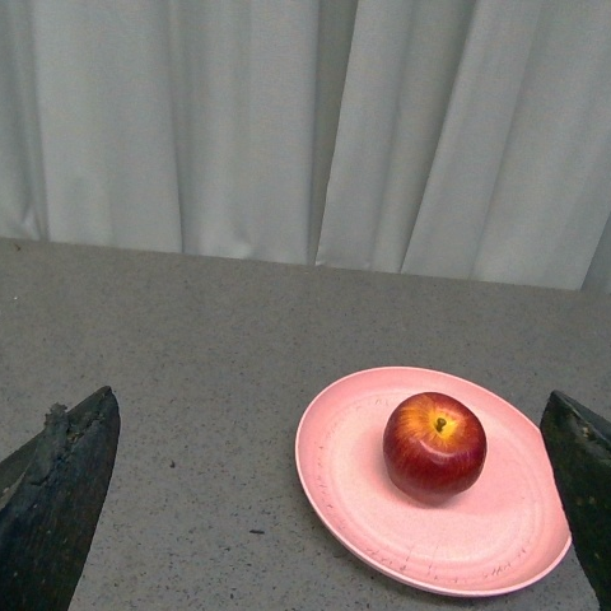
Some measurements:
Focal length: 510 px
### From the camera's perspective on the wrist, up or down to point at the apple? Answer in a sentence.
Per the wrist feed, pointing the jaws at the apple needs a move down.

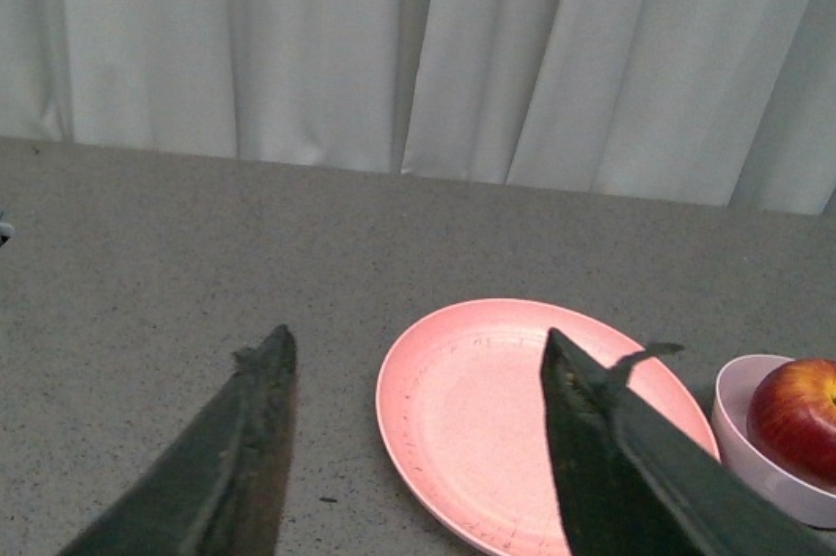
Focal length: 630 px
### From the camera's perspective on the wrist, up or down to point at the apple at (x=811, y=420)? Answer in a sentence.
Per the wrist feed, pointing the jaws at the apple at (x=811, y=420) needs a move down.

